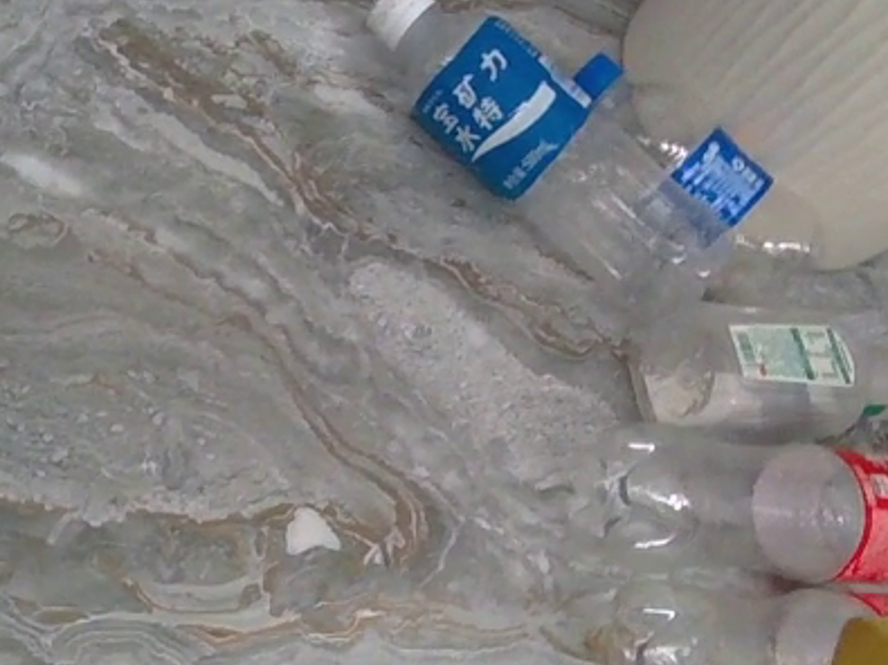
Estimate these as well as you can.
Determine the physical width of the label located at [502, 111]. Answer in mm. Answer in a sentence.
It's about 66 mm across.

Range to the blue-capped bottle in mm? Answer in a sentence.
It's roughly 445 mm from the lens.

